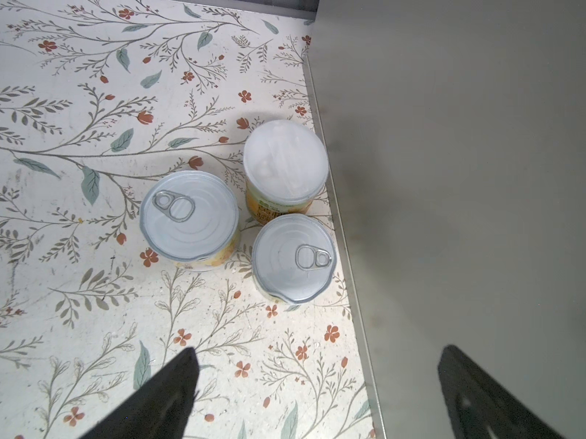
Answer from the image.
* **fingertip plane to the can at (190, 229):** 12 cm
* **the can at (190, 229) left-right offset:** left: 10 cm
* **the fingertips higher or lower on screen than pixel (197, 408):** higher
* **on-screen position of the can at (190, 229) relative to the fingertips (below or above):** above
